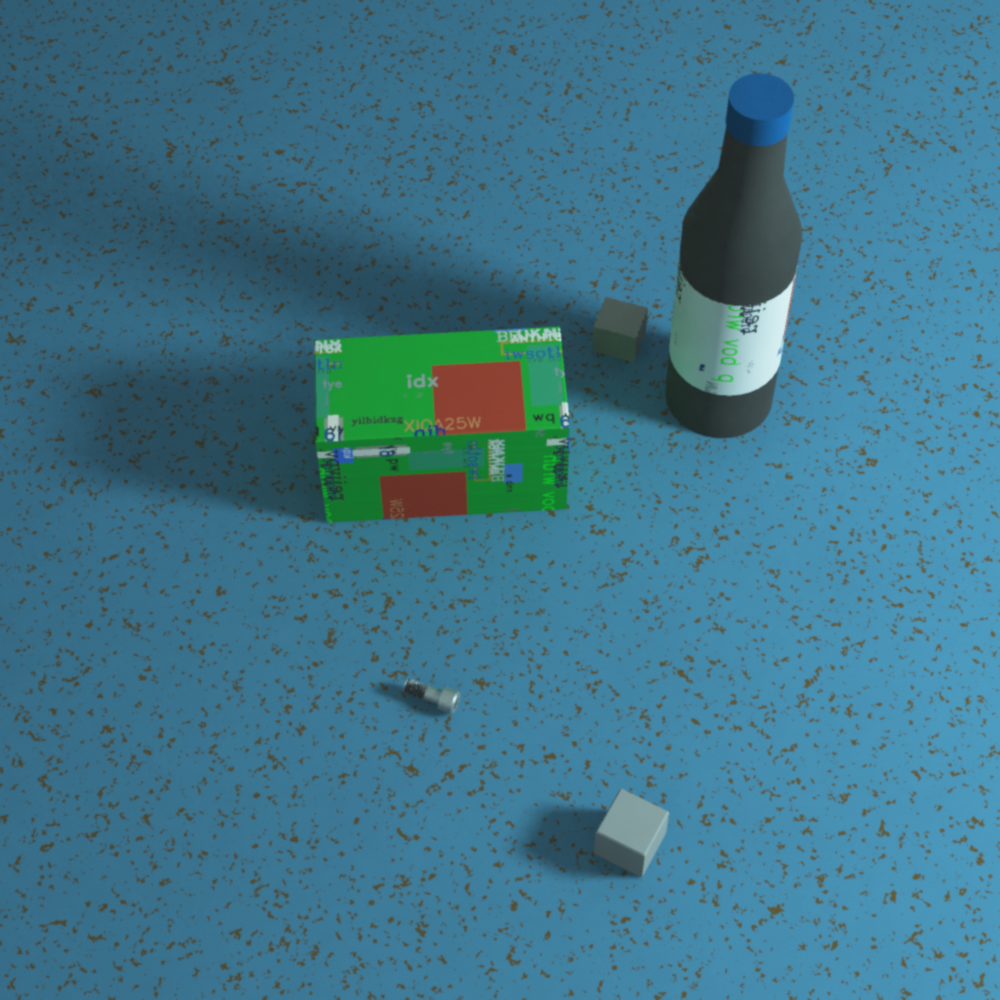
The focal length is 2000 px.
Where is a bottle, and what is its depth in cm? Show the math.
Pixel: (736, 271)
Endpoints: (680, 245), (796, 265)
Apparent size = sqrt((796 - 680)^2 + (265 - 245)^2) = 118 px
True size: about 5.8 cm
Depth = focal length * true size / apparent size = 2000 * 5.8 / 118 = 98.3 cm
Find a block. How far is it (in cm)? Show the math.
Pixel: (631, 832)
Endpoints: (615, 863), (646, 801)
Apparent size = sqrt((646 - 615)^2 + (863 - 801)^2) = 69 px
True size: about 3.4 cm
Depth = focal length * true size / apparent size = 2000 * 3.4 / 69 = 98.6 cm
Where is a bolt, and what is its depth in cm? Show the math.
Pixel: (434, 695)
Endpoints: (404, 685), (457, 703)
Apparent size = sqrt((457 - 404)^2 + (703 - 685)^2) = 56 px
True size: about 2.9 cm
Depth = focal length * true size / apparent size = 2000 * 2.9 / 56 = 103.6 cm
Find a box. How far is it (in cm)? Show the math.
Pixel: (441, 424)
Endpoints: (315, 431), (568, 417)
Apparent size = sqrt((568 - 315)^2 + (431 - 417)^2) = 253 px
True size: about 12.8 cm
Depth = focal length * true size / apparent size = 2000 * 12.8 / 253 = 101.2 cm
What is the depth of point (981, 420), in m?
1.106
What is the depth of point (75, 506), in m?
1.078
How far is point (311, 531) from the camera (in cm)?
106.8
